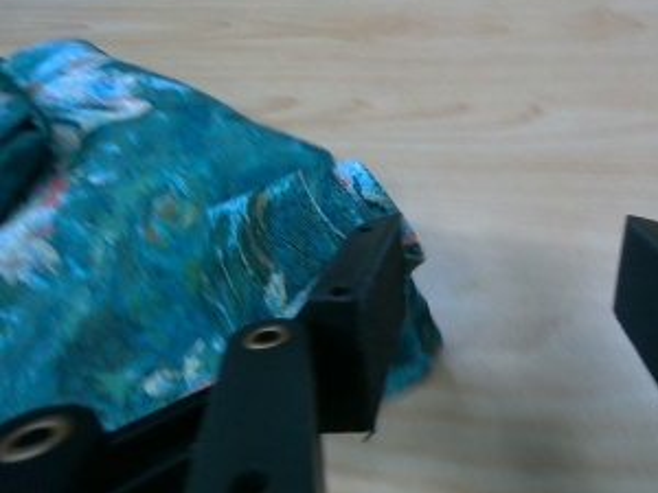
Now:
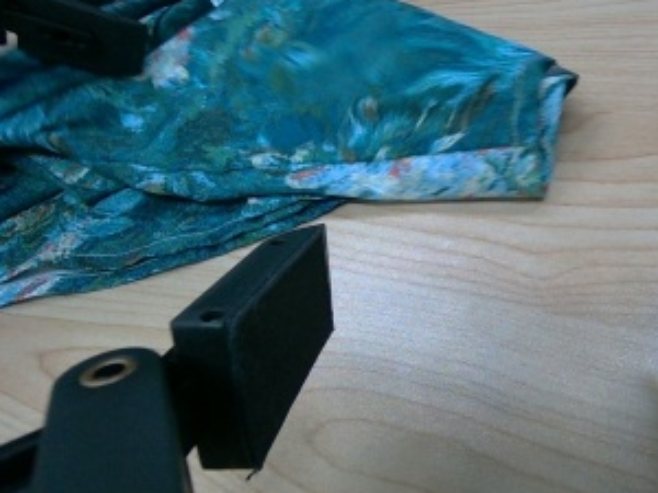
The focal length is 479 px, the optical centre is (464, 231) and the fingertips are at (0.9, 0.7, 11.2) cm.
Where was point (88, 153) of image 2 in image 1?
out of view
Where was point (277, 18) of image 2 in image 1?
[182, 186]
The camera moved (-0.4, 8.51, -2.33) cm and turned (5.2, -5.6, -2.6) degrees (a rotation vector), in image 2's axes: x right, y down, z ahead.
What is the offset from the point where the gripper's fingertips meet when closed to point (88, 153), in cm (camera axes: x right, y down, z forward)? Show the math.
In image 1: out of view, so can't triangulate
Depth by eye ≈ 18.4 cm
Right of the camera ≈ -14.6 cm
Down from the camera ≈ -3.1 cm
Offset = (right, down, depth) − fingertips = (-14.6, -3.1, 18.4) − (0.9, 0.7, 11.2) = (-15.5, -3.8, 7.2) cm
Is that point where the fingertips would close? no
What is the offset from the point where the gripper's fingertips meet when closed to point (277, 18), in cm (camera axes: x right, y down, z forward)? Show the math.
In image 1: (182, 186)
Lens distortion: small
With the camera's turn undone = (182, 186) rotated by (-5.2, 5.6, 2.6) degrees = (244, 220)
Shift in y = 220 − 18 = 202 px
Pixels from centre = 220 − 231 = -11 px
Depth = (focal length × move down − pixels from centre × move ahead) ÷ shift = (479 × 8.51 − (-11) × (-2.33)) ÷ 202 = (4076.29 − 25.63) ÷ 202 = 4050.66 ÷ 202 = 20.1 cm
Right of the camera = (x − centre x) × depth ÷ focal length = (277 − 464) × 20.1 ÷ 479 = -7.8 cm
Down from the camera = (y − centre y) × depth ÷ focal length = (18 − 231) × 20.1 ÷ 479 = -8.9 cm
Offset = (right, down, depth) − fingertips = (-7.8, -8.9, 20.1) − (0.9, 0.7, 11.2) = (-8.7, -9.6, 8.9) cm
Is that point where the fingertips would close? no
